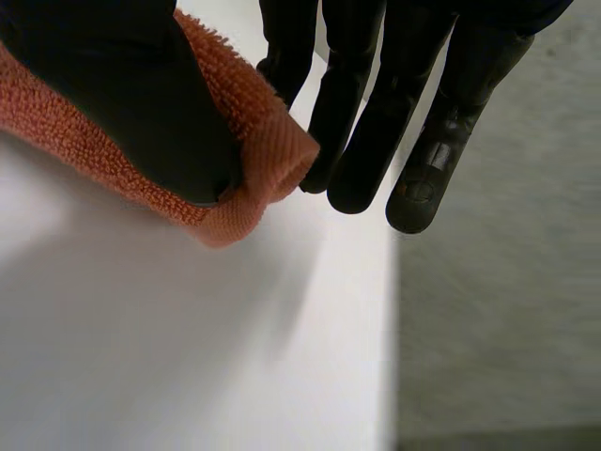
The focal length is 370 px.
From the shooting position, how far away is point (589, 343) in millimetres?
777

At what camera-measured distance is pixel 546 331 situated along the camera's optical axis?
0.79 m

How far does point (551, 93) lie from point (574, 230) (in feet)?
0.85

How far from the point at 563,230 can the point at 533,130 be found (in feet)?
0.68

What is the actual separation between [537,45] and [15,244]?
0.66 m

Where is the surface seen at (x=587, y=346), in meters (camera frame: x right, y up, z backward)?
(0.620, -0.264, -0.783)

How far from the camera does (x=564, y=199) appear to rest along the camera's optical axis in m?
0.64

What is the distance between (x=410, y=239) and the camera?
0.76 metres

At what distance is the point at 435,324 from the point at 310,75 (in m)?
0.64

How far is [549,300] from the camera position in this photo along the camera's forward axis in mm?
748

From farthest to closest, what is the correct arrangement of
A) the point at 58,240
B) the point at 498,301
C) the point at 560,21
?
the point at 498,301
the point at 560,21
the point at 58,240

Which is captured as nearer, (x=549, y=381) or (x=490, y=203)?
(x=490, y=203)

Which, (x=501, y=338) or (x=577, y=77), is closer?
(x=577, y=77)

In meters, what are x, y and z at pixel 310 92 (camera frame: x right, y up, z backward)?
(0.016, 0.160, -0.455)

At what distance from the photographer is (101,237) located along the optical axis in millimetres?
158

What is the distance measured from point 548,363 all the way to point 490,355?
0.396ft

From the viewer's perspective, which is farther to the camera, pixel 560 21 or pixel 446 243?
pixel 446 243

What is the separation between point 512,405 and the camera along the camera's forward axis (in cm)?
92.7

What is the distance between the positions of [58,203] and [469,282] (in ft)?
2.58

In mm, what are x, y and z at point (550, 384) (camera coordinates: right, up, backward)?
(597, -382, -862)

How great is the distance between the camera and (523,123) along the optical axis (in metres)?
0.59

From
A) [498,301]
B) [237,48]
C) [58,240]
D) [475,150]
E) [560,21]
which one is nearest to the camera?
[58,240]

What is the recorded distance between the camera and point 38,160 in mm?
152
